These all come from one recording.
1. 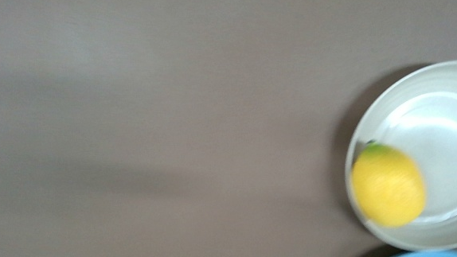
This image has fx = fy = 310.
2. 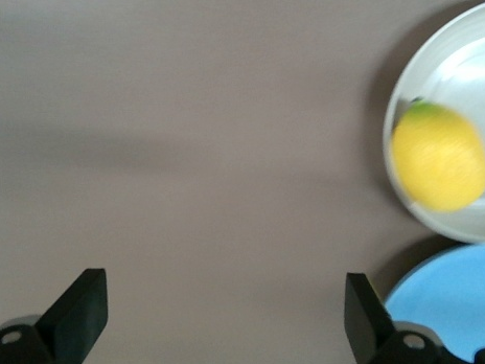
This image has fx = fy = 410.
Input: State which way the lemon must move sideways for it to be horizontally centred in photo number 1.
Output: left
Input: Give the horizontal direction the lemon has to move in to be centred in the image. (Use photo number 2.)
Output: left
